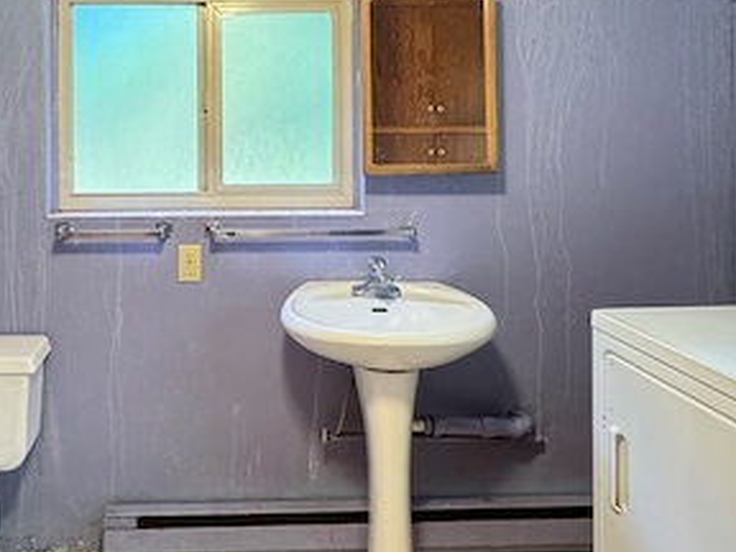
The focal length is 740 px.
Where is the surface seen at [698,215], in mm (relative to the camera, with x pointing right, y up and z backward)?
(1004, 201, -2366)

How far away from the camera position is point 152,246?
7.14ft

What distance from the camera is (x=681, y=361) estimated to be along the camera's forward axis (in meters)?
1.41

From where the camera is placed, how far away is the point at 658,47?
7.41 feet

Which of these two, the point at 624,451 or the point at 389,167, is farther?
the point at 389,167

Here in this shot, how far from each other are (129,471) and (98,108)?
1.10m

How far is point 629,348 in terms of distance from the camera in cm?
158

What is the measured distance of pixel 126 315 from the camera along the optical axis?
220 centimetres

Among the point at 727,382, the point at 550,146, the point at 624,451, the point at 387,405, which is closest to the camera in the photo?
the point at 727,382

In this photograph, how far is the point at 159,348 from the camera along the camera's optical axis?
2.22 metres

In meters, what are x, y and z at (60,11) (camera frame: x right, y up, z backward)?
(-0.94, 0.81, -2.10)

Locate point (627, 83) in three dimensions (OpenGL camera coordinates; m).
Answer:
(0.78, 0.60, -2.27)

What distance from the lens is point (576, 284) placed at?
2.35 m

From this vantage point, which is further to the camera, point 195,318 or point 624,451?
point 195,318

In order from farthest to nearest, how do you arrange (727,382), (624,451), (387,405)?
(387,405), (624,451), (727,382)

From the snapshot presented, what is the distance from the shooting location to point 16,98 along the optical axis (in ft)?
6.72

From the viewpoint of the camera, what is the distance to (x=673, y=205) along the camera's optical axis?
7.71 feet

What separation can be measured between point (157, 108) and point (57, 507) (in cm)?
123

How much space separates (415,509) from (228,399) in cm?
64

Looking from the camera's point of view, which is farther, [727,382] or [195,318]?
[195,318]

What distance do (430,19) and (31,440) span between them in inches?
64.6

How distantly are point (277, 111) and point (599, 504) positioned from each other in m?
1.38

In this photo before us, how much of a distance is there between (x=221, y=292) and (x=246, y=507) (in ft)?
2.10
